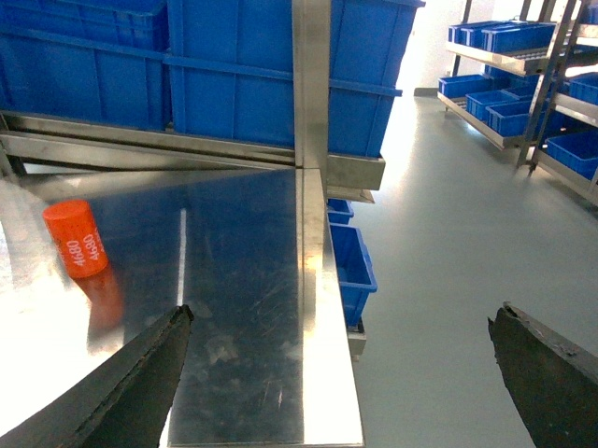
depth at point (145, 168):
768 millimeters
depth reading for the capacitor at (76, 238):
429 millimeters
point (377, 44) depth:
719 millimeters
